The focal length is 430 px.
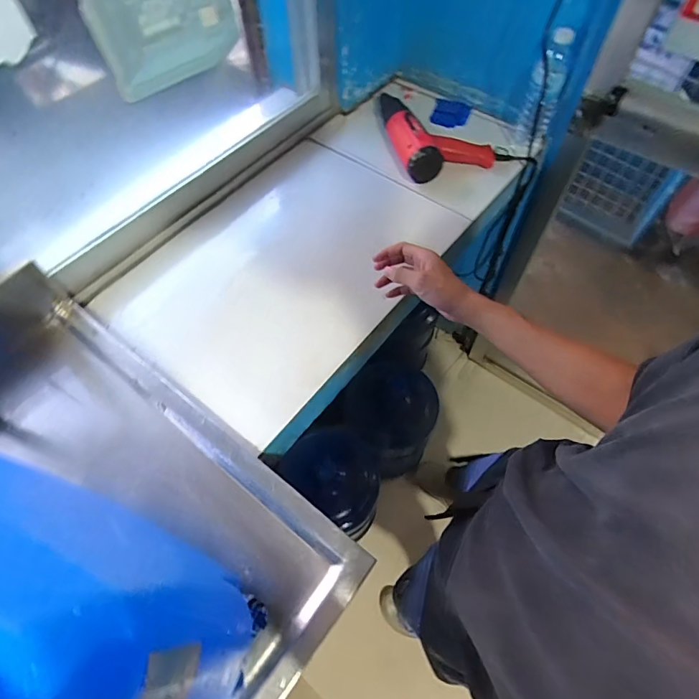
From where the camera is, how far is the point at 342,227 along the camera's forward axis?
3.096 ft

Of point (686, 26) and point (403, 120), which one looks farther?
point (403, 120)

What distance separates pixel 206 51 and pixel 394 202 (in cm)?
41.5

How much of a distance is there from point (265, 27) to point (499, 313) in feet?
2.813

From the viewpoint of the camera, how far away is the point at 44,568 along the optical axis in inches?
7.11

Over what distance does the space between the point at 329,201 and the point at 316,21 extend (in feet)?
1.099

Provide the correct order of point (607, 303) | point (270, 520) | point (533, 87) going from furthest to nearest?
point (607, 303) → point (533, 87) → point (270, 520)

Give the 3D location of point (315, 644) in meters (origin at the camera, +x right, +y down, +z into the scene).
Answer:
(-0.037, 0.316, 0.465)

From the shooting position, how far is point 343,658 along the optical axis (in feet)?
3.813

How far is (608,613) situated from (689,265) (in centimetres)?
182.6

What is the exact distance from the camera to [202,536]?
512mm

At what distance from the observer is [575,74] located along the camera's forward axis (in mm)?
829

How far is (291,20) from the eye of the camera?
34.53 inches

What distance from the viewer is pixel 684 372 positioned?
0.953 feet

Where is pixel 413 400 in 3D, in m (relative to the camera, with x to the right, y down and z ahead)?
(0.173, 0.138, 1.182)

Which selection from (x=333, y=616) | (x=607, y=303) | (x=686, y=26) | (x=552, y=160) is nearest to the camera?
(x=333, y=616)

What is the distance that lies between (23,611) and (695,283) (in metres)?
2.003

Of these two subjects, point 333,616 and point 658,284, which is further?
point 658,284

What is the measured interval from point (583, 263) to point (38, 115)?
181.2 cm

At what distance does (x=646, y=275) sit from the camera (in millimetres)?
1666

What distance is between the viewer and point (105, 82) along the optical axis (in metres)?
0.601

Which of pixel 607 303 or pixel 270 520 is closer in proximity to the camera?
pixel 270 520

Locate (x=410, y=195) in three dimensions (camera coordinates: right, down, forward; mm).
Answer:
(123, -308, 867)
